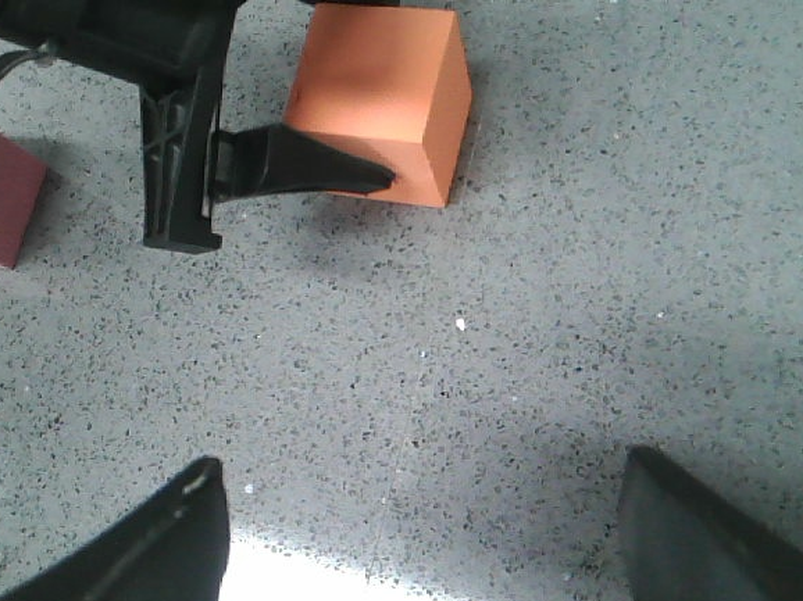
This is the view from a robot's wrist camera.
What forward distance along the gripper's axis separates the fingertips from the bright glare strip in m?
0.125 metres ahead.
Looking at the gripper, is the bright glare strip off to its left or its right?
Should be left.
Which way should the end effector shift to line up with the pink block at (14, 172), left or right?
Looks like left.
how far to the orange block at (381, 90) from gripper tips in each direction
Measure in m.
Go 0.020 metres left, 0.060 metres up and 0.186 metres forward.
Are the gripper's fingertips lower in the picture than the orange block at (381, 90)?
Yes.
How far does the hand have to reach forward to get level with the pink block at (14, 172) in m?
0.247 metres ahead.
